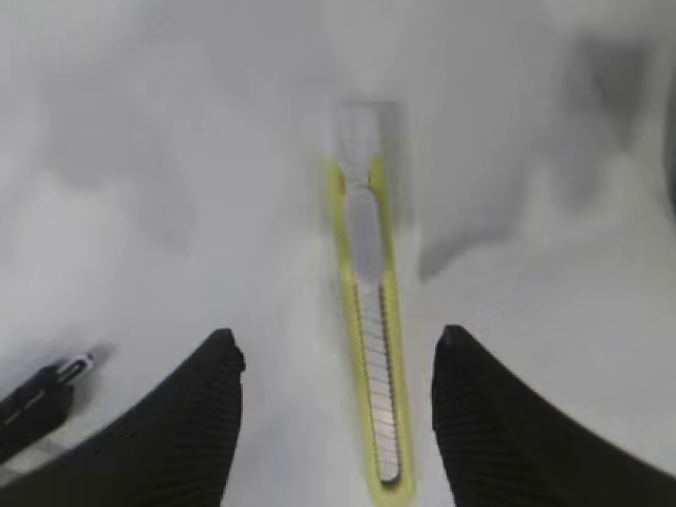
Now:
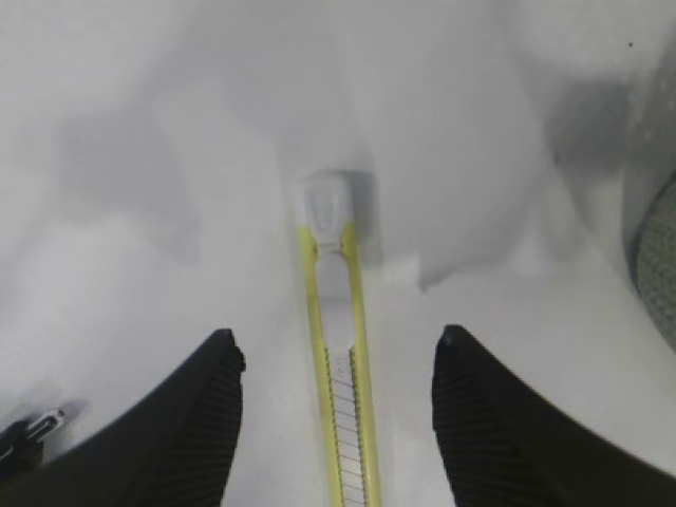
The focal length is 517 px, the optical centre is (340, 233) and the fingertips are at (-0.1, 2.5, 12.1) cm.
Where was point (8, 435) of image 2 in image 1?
[38, 380]
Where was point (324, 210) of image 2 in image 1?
[352, 143]
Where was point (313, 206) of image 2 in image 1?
[341, 138]
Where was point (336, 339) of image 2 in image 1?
[365, 275]
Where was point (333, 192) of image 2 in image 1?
[361, 123]
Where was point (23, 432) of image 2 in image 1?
[54, 376]
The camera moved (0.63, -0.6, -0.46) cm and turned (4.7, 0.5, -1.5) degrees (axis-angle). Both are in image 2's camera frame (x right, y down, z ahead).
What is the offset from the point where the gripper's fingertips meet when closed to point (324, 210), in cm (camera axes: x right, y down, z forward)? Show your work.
In image 1: (352, 143)
Lens distortion: small
Corrected for the turn = (352, 143) rotated by (-4.7, -0.5, 1.5) degrees = (349, 186)
Disparity in x = 349 − 324 = 25 px
Pixels from centre = 349 − 340 = 9 px
Depth = (focal length × move right − pixels from centre × move ahead) ÷ disparity = (517 × 0.63 − 9 × (-0.46)) ÷ 25 = (325.71 − (-4.14)) ÷ 25 = 329.85 ÷ 25 = 13.2 cm
Right of the camera = (x − centre x) × depth ÷ focal length = (324 − 340) × 13.2 ÷ 517 = -0.4 cm
Down from the camera = (y − centre y) × depth ÷ focal length = (210 − 233) × 13.2 ÷ 517 = -0.6 cm
Offset = (right, down, depth) − fingertips = (-0.4, -0.6, 13.2) − (-0.1, 2.5, 12.1) = (-0.3, -3.1, 1.1) cm
Between the fingers? no
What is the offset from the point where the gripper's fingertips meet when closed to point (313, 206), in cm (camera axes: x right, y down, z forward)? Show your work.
In image 1: (341, 138)
Lens distortion: small
Corrected for the turn = (341, 138) rotated by (-4.7, -0.5, 1.5) degrees = (338, 181)
Disparity in x = 338 − 313 = 25 px
Pixels from centre = 338 − 340 = -2 px
Depth = (focal length × move right − pixels from centre × move ahead) ÷ disparity = (517 × 0.63 − (-2) × (-0.46)) ÷ 25 = (325.71 − 0.92) ÷ 25 = 324.79 ÷ 25 = 13.0 cm
Right of the camera = (x − centre x) × depth ÷ focal length = (313 − 340) × 13.0 ÷ 517 = -0.7 cm
Down from the camera = (y − centre y) × depth ÷ focal length = (206 − 233) × 13.0 ÷ 517 = -0.7 cm
Offset = (right, down, depth) − fingertips = (-0.7, -0.7, 13.0) − (-0.1, 2.5, 12.1) = (-0.6, -3.2, 0.9) cm
Between the fingers? no
